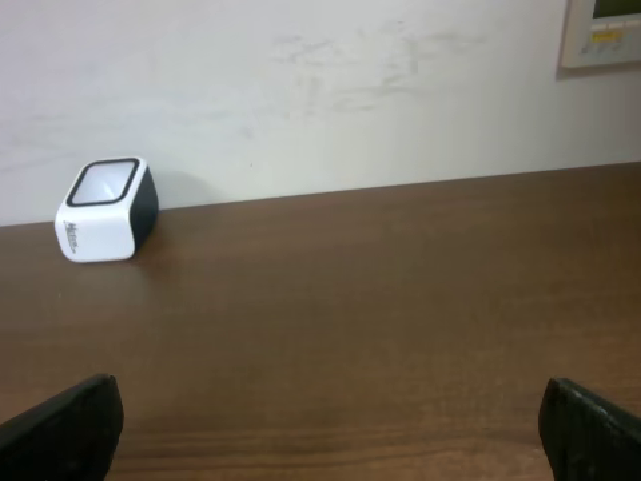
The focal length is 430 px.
For the spot at (460,352) and the spot at (594,428), whose distance to the camera is larger? spot at (460,352)
Is the camera closer to the spot at (23,94) than to the spot at (211,400)? True or false? False.
Camera-to-spot at (321,226) range? (in cm) Leave out the unit. 54.2
